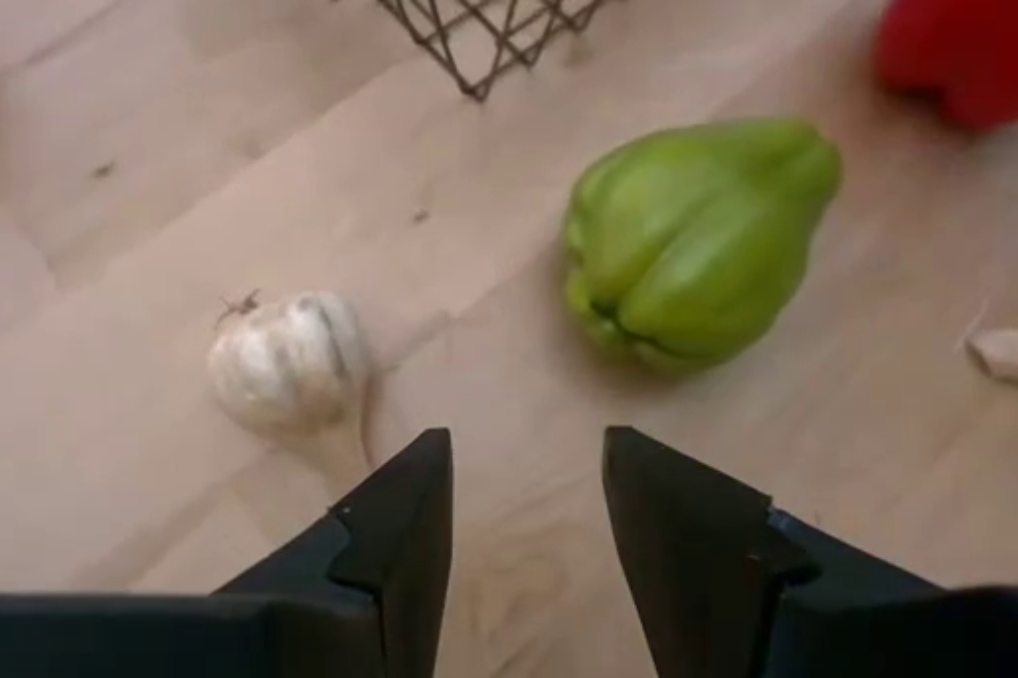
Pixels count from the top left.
1. If the photo were a map with north at the top, would the green pepper at (698, 206) be south of the garlic bulb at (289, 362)?
No
2. To drag the green pepper at (698, 206) toward the middle of the image, which side of it do you hold, left or right?
Left
3. To bring the green pepper at (698, 206) into the middle of the view after focusing on the garlic bulb, should I tell the operator to pan right or left?
Right
